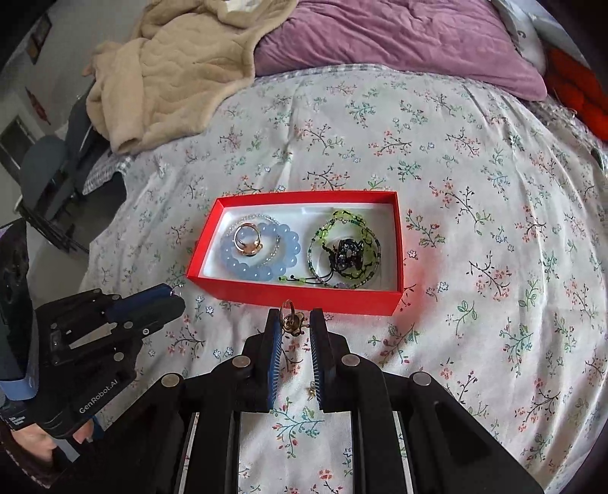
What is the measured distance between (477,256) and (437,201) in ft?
0.276

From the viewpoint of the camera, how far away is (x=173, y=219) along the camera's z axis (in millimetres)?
352

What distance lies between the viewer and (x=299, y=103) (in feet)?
1.171

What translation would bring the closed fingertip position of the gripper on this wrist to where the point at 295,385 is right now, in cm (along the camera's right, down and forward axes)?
(-0.4, 8.2, 6.5)

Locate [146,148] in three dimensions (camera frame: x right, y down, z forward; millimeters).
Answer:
(-463, -333, 552)

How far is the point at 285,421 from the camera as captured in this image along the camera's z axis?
0.585 ft

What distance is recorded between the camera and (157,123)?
0.538m

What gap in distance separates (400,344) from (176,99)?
791mm

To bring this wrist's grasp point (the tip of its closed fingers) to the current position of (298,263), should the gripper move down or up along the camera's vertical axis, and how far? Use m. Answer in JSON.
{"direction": "up", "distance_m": 0.031}

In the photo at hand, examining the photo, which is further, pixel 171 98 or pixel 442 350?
pixel 171 98

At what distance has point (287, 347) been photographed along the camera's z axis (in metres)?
0.212

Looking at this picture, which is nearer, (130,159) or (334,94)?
(334,94)

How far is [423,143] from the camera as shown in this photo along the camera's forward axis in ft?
0.927

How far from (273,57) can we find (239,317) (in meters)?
0.658

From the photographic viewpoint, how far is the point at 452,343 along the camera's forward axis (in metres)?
0.171

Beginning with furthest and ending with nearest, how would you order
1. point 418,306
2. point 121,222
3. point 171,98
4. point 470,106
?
1. point 171,98
2. point 121,222
3. point 470,106
4. point 418,306

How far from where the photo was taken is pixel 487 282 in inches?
7.27

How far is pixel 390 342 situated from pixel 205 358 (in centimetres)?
19.2

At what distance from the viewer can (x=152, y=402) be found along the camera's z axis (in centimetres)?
5.0

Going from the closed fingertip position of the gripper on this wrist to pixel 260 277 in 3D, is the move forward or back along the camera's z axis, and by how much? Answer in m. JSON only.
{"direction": "forward", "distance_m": 0.079}

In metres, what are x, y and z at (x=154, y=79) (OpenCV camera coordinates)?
(-0.490, -0.610, 0.513)

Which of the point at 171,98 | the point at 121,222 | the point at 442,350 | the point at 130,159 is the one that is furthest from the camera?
the point at 130,159

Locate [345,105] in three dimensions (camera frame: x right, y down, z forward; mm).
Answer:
(80, -256, 328)

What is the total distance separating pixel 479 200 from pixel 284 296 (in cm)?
26.4

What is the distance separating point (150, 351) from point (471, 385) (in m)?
0.369

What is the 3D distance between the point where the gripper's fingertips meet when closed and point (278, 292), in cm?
6.9
